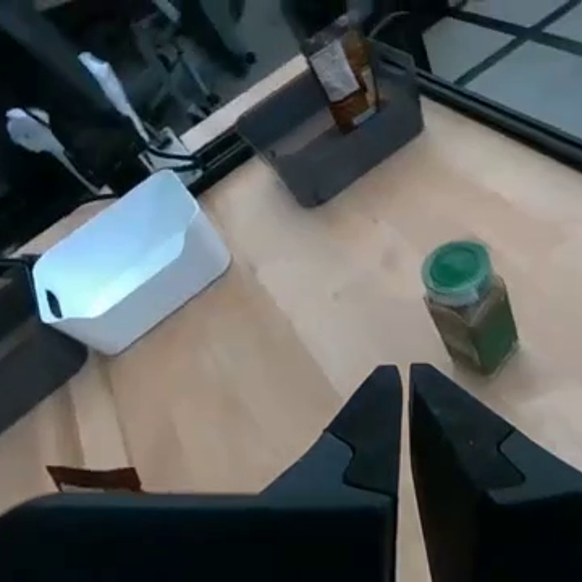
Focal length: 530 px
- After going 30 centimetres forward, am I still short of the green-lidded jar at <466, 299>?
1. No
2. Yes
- 1
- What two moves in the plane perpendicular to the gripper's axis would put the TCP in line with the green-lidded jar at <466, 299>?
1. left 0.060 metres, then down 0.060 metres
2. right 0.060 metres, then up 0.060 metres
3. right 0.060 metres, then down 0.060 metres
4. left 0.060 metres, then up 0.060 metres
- 3
